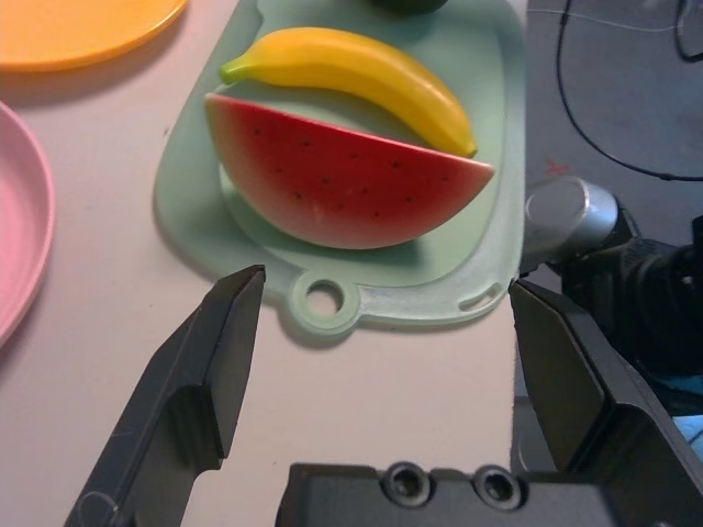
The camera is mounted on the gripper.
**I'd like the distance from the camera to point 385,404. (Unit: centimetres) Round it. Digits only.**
21

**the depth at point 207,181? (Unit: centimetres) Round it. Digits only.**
24

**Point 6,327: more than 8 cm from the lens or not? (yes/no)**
Yes

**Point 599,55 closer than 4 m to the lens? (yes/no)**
Yes

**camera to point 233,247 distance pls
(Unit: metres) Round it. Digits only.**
0.22

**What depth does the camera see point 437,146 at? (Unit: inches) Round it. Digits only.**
11

